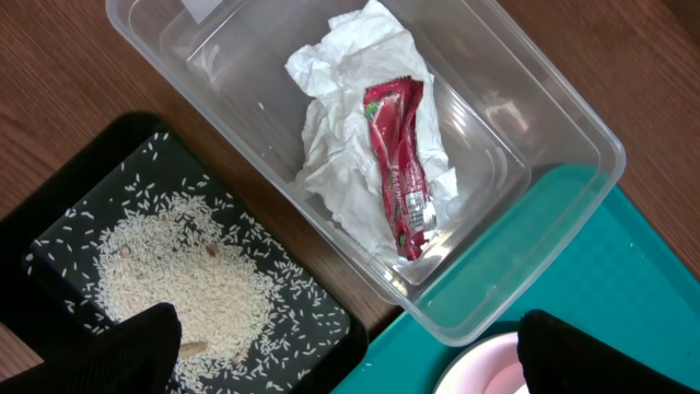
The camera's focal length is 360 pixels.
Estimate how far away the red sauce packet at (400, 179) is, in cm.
27.2
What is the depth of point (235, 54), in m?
0.311
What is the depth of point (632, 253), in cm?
35.7
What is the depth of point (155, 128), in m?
0.303
